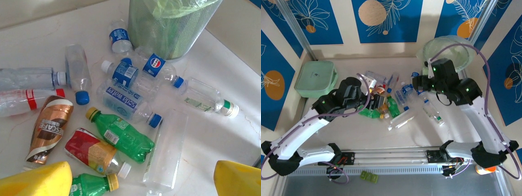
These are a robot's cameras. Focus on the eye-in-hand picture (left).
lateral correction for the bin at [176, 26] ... right
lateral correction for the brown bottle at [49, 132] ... left
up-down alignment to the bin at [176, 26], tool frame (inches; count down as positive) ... -2.1
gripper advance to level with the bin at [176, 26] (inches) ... 15.8
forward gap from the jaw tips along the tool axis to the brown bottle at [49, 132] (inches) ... 8.4
